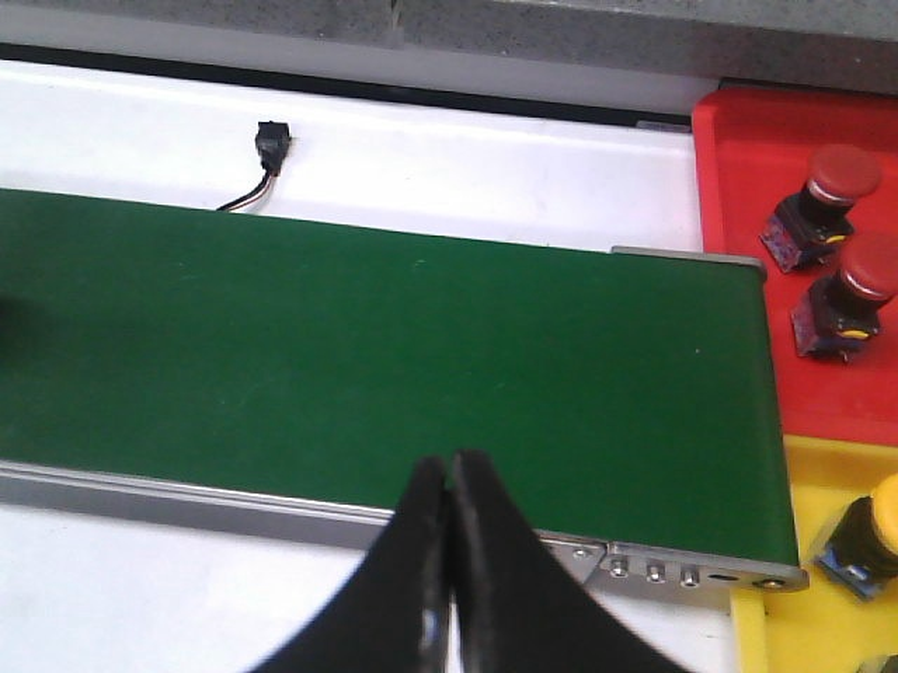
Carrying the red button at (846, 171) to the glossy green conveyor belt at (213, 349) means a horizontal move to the left in the frame.
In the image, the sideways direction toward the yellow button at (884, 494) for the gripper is right.
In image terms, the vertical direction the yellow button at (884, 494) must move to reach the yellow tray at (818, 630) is down.
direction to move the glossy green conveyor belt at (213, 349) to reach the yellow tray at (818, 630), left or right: right
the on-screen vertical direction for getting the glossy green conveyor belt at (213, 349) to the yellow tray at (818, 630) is down
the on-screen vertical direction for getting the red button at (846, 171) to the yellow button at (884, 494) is down
